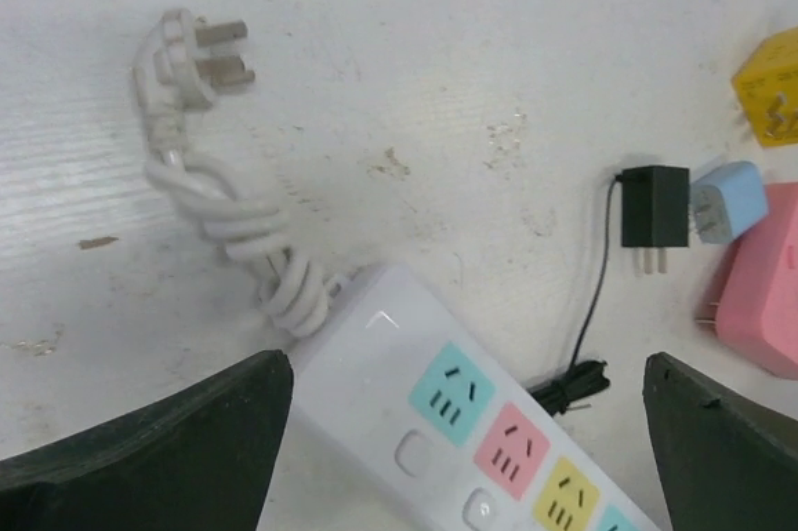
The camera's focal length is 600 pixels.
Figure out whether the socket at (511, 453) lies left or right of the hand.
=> right
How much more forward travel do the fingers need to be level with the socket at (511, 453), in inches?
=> 1.5 in
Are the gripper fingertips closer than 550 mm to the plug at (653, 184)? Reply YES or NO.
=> YES
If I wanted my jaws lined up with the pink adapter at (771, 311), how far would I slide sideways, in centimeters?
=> right 18.5 cm
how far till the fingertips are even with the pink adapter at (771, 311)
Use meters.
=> 0.152 m
